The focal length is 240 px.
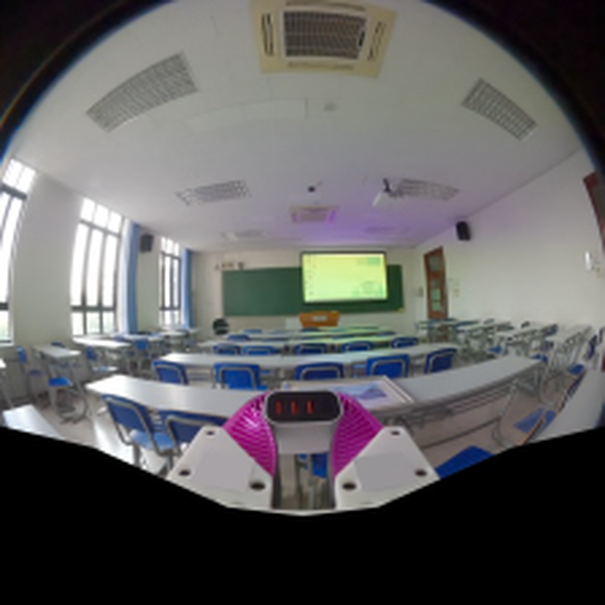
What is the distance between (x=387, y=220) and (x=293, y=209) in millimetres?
2126

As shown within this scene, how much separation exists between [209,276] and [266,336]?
13.152 ft

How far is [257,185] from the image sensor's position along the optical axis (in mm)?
3162

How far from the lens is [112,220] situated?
328.5 centimetres

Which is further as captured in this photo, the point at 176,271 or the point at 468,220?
the point at 176,271

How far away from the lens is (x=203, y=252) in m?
6.839

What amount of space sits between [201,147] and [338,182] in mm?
2015

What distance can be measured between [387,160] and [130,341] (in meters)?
4.608

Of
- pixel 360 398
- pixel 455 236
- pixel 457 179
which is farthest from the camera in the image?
pixel 455 236

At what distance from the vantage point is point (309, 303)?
6.885m

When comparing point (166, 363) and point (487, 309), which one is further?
point (487, 309)

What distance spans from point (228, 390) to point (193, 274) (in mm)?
6407

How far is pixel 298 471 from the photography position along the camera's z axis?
3.959 feet

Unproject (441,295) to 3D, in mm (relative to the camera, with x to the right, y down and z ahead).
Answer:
(3857, -163, 5773)

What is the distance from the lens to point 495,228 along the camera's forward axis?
10.924 feet

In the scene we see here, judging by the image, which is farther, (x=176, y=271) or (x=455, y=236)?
(x=176, y=271)

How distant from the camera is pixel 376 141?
210.5cm

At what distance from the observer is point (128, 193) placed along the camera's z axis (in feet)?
8.450

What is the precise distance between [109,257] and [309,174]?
13.188 ft

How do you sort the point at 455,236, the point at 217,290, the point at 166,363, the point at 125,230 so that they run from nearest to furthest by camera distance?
the point at 166,363
the point at 125,230
the point at 455,236
the point at 217,290

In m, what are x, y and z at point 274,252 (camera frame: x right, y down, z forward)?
(-0.861, -1.473, 6.972)

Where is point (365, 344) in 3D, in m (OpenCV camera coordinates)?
(0.718, 0.486, 2.600)

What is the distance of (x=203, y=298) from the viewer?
22.166ft
